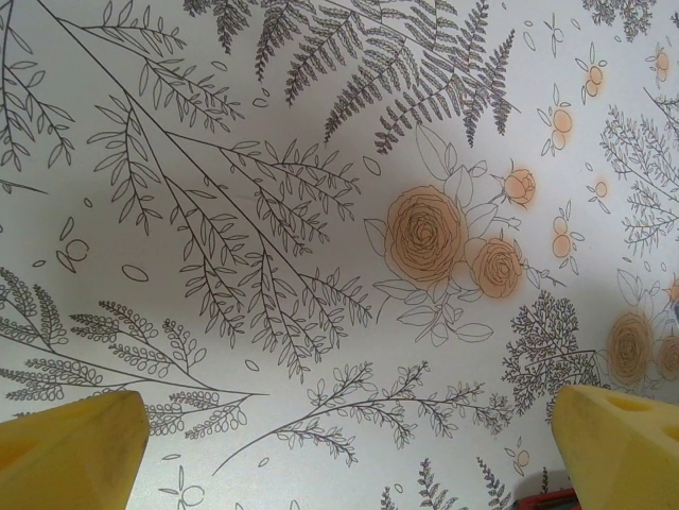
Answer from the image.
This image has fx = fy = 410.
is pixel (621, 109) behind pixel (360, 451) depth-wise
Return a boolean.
True
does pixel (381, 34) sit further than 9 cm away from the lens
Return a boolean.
True
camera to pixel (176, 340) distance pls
12.9 cm.
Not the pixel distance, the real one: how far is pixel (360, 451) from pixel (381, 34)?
16.0 cm.
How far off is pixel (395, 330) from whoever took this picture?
16.3 cm.
